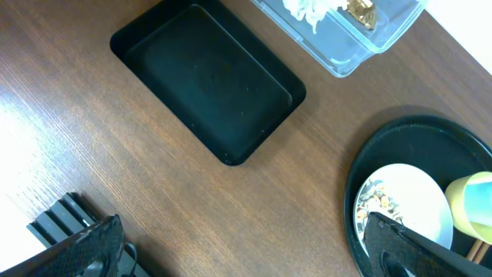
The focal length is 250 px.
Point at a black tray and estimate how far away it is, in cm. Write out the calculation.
Pixel: (212, 72)
Edge pixels: (169, 107), (247, 29)
Size in pixels = sqrt((247 - 169)^2 + (107 - 29)^2) = 110 px
True size: about 19.0 cm
Distance from the camera = focal length * true size / size in pixels = 250 * 19.0 / 110 = 43.2 cm
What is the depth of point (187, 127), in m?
0.394
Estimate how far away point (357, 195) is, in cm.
40.4
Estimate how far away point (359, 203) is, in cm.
41.0
